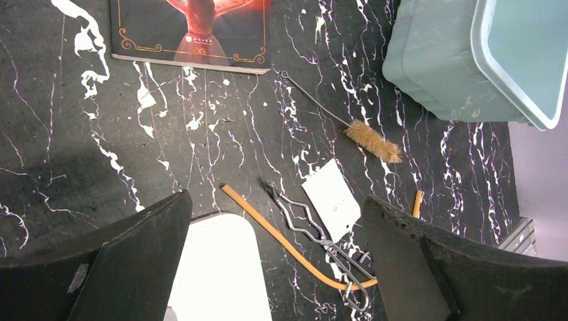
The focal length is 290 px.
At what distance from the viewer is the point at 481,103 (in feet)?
1.19

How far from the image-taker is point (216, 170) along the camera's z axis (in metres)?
0.29

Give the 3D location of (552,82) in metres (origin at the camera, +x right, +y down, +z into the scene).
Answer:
(0.371, -0.109, 0.387)

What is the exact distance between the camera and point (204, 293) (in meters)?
0.28

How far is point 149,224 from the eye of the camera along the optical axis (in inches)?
4.05

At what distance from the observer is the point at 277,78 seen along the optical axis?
0.33 meters

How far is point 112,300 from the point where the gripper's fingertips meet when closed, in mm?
85

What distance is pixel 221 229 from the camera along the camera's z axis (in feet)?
0.94

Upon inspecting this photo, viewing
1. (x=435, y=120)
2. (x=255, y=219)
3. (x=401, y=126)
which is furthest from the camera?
(x=435, y=120)

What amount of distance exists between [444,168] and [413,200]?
0.10 metres

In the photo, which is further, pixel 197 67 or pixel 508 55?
pixel 508 55

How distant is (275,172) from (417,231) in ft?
0.79

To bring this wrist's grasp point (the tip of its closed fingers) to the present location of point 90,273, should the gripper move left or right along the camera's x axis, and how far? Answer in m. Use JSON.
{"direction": "left", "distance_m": 0.044}

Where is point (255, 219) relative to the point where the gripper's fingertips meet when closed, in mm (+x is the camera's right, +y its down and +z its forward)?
(-23, 43, 166)

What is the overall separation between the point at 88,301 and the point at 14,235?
0.697ft

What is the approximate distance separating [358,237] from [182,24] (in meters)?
0.33

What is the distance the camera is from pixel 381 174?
41.9cm

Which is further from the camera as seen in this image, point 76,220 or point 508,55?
point 508,55

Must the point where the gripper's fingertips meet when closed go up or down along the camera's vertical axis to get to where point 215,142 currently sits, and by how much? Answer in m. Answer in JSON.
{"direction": "up", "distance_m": 0.039}

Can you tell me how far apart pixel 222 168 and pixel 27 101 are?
0.17 metres

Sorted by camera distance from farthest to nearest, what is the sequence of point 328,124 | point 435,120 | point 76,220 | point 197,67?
1. point 435,120
2. point 328,124
3. point 197,67
4. point 76,220

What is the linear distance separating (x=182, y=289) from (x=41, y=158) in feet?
0.53

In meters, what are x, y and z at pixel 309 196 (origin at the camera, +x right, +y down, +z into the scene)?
(0.038, 0.040, 0.353)

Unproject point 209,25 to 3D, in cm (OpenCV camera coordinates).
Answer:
(-6.6, -13.2, 27.5)

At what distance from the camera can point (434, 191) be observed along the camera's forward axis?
48.7 centimetres

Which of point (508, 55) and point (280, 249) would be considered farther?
point (508, 55)

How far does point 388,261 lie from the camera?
0.11m
